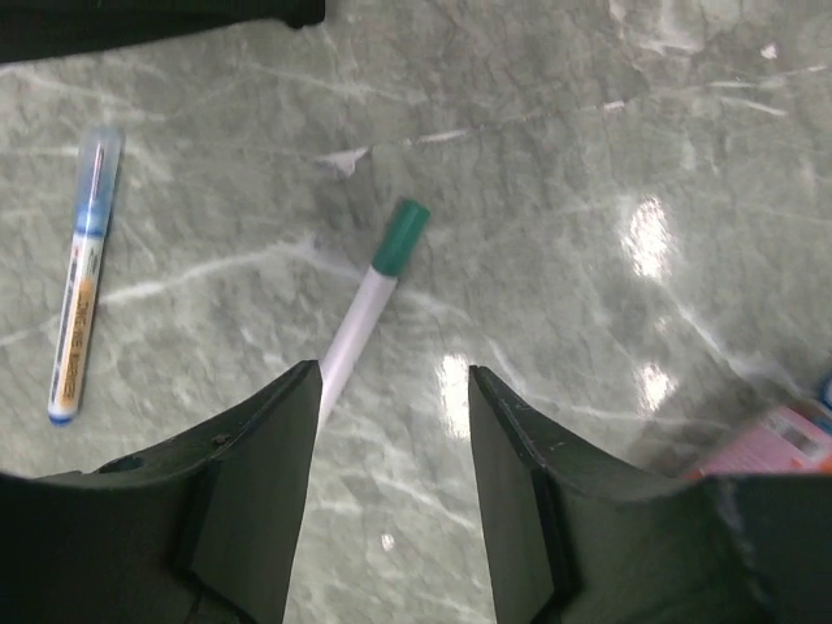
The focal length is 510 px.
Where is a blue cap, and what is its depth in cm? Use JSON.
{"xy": [96, 182], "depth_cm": 20.8}
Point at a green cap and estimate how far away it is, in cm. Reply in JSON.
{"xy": [401, 238], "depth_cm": 19.9}
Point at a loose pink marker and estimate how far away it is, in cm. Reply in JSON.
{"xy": [767, 442], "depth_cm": 18.2}
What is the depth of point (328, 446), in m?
0.235
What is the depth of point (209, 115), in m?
0.201
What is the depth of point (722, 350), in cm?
21.0
